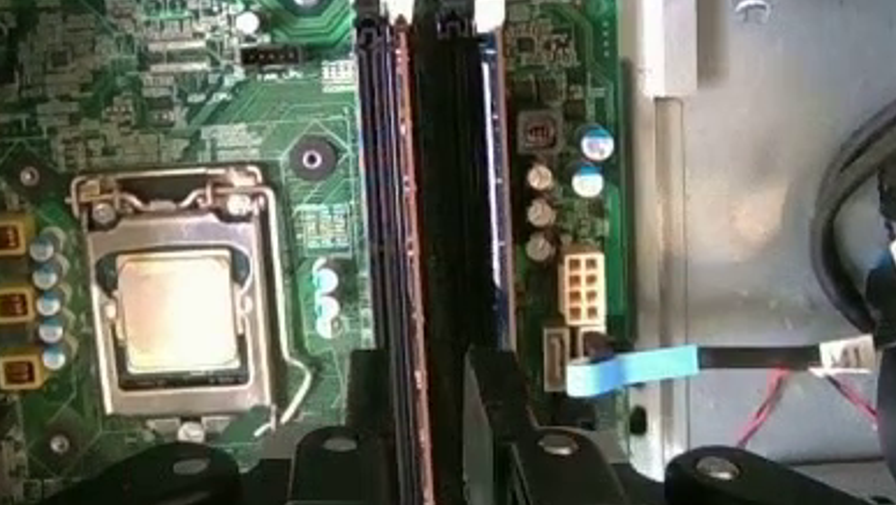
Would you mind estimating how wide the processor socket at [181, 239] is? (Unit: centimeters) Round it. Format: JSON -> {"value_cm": 5}
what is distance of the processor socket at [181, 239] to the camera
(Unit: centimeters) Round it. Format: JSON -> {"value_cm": 24}
